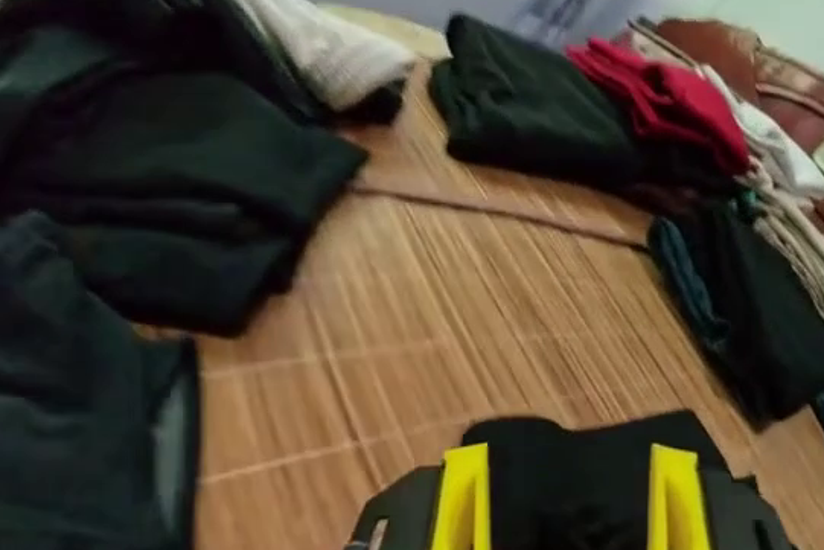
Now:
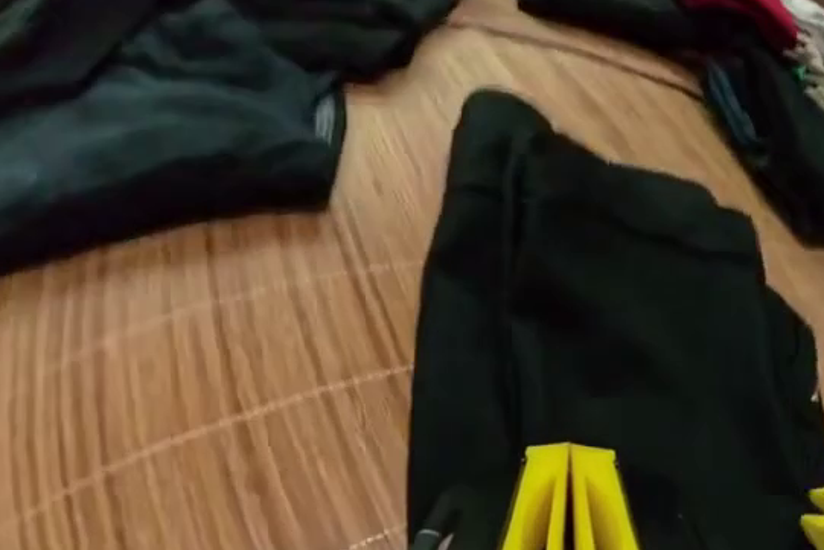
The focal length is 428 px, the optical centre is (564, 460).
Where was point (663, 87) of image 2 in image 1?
[607, 247]
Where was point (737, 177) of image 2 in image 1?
[691, 363]
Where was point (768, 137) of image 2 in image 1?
[727, 317]
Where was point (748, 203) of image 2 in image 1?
[701, 397]
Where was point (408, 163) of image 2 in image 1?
[281, 505]
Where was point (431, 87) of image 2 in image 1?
[317, 326]
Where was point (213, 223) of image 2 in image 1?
out of view
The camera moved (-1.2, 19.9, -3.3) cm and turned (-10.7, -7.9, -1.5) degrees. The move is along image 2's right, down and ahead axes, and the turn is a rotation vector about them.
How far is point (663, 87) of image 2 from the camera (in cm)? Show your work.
Same point in image 1: (607, 247)
Lens distortion: too large to triangulate
Estimated depth ≈ 54.3 cm
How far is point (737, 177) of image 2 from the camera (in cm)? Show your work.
Same point in image 1: (691, 363)
Lens distortion: too large to triangulate
Estimated depth ≈ 52.8 cm
